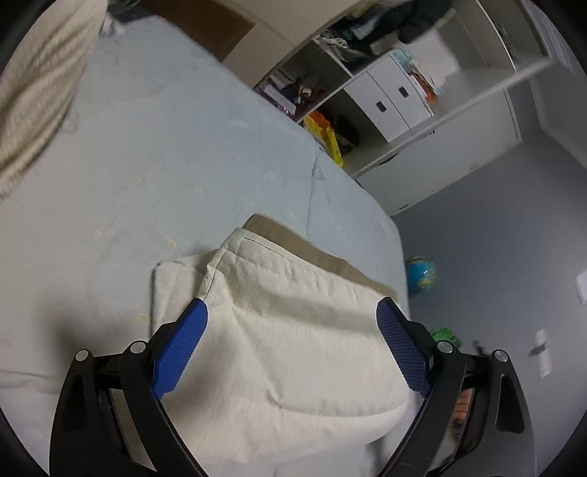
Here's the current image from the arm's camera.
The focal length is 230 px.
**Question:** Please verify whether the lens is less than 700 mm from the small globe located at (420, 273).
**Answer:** no

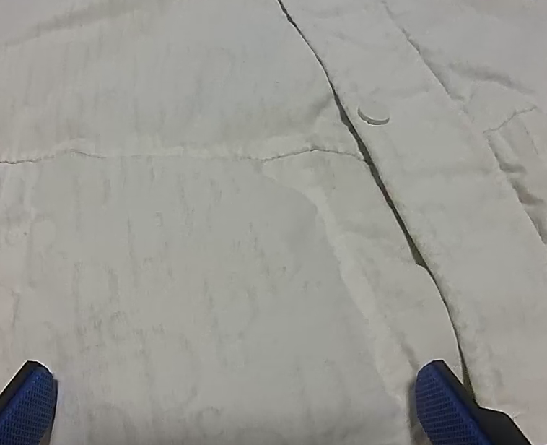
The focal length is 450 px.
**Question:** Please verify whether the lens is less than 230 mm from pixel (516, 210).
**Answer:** yes

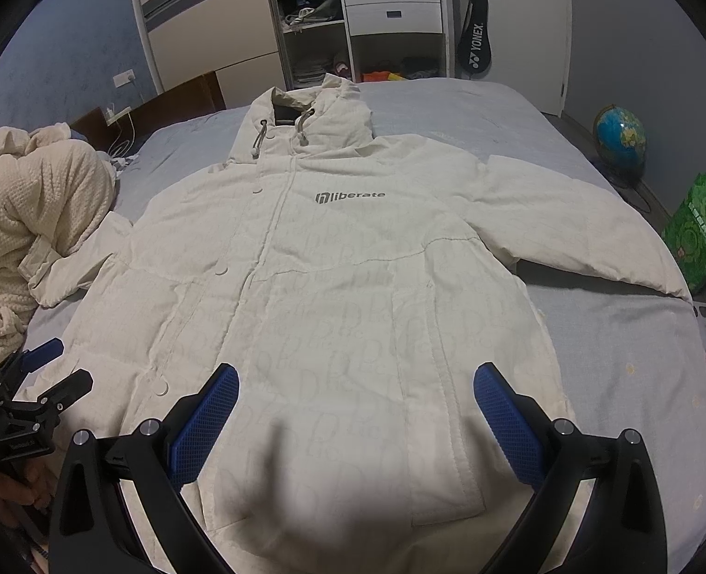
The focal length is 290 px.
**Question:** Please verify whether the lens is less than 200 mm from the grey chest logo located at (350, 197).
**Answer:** no

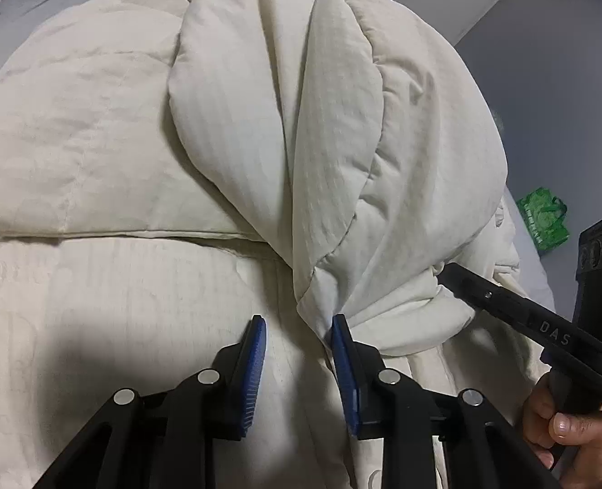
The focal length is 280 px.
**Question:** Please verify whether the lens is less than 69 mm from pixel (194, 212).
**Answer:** no

